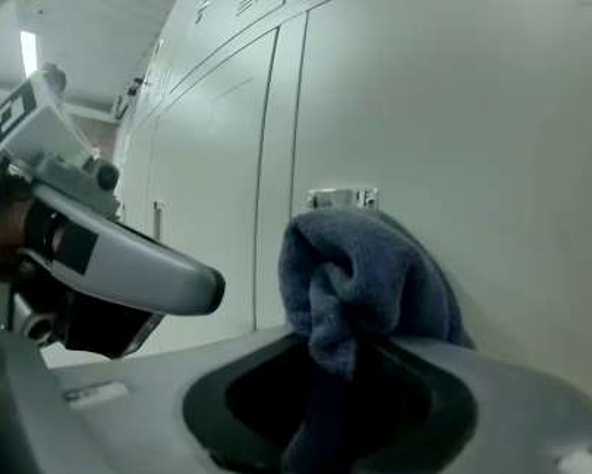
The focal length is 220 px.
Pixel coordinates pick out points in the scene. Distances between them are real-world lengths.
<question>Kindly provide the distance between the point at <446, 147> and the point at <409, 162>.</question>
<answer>0.018 meters</answer>
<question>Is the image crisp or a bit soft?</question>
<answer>The image is a bit soft and lacks fine detail.</answer>
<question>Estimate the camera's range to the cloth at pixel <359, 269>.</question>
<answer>0.077 meters</answer>
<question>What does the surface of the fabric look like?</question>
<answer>It looks soft and fuzzy, with folds and creases.</answer>
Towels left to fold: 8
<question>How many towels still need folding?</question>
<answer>8 towels</answer>
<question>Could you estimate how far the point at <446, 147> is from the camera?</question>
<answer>0.077 meters</answer>
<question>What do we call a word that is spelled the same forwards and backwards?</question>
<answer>It is called a palindrome.</answer>
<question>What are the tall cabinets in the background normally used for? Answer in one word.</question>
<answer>Storage</answer>
